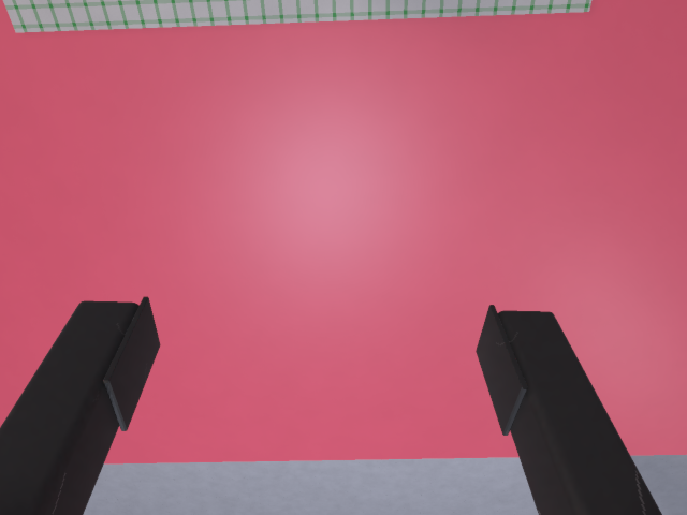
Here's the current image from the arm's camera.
how far is pixel (326, 503) from pixel (478, 499) in real life
Tell me briefly. -> About 76.5 cm apart.
How far back from the lens is pixel (674, 46)? Tell me briefly. -> It's 38.4 cm away.
camera to pixel (610, 204) distance pls
Tell me briefly. -> It's roughly 46.7 cm from the lens.
Who's farther from the camera here, pixel (478, 499) or pixel (253, 457)? Tell me briefly. -> Pixel (478, 499) is deeper.
Tell me the distance from the camera to pixel (326, 503). Tell me briefly. -> Depth: 249.0 cm.
Pixel (422, 94) — depth? Tell me briefly. -> That's 41.0 cm.
